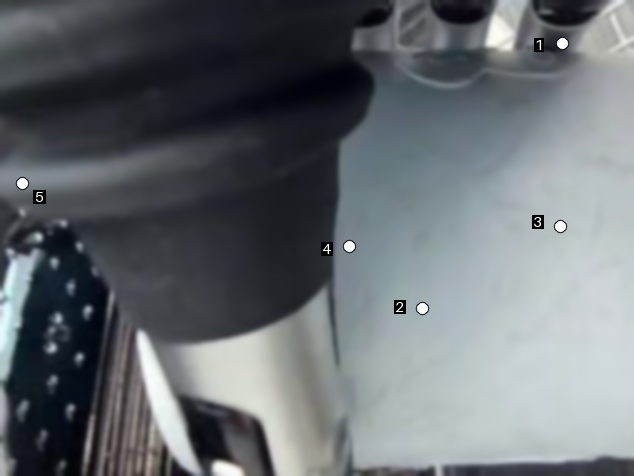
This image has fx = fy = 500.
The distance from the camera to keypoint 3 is 0.08 meters.
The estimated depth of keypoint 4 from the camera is 0.08 meters.
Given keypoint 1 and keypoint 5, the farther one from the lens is keypoint 1.
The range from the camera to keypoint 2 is 0.08 meters.
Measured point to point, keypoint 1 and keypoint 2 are 0.07 meters apart.
